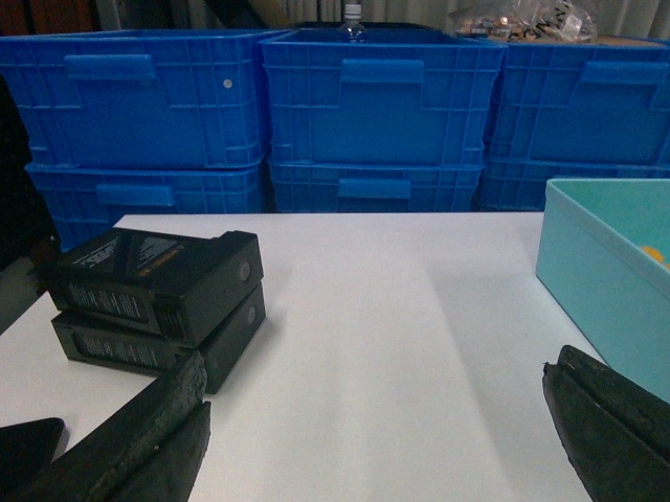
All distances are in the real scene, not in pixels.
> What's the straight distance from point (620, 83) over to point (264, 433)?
60 cm
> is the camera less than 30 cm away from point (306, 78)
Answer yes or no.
no
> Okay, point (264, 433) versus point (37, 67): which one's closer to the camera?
point (264, 433)
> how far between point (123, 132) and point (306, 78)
24 cm
